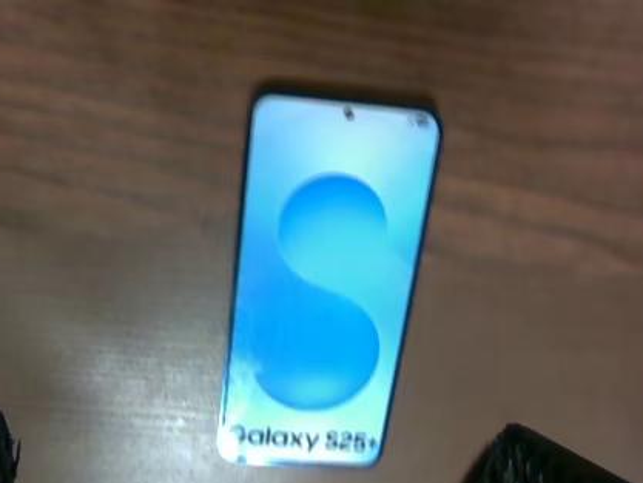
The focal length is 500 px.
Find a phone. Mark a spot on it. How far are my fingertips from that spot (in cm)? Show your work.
Where the fingertips would meet: at (245, 455), depth ≈ 9.5 cm
Phone: at (341, 159), depth ≈ 18.9 cm
Forward = object depth - fingertip depth = 18.9 - 9.5 = 9.4 cm
Right of the fingertips ≈ 3.5 cm
Down from the fingertips ≈ -7.8 cm
Straight-line distance = √(forward² + right² + down²) = √(9.4² + 3.5² + (-7.8)²) = 12.7 cm
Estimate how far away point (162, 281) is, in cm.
20.8
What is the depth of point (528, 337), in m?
0.226
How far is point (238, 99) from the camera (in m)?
0.191
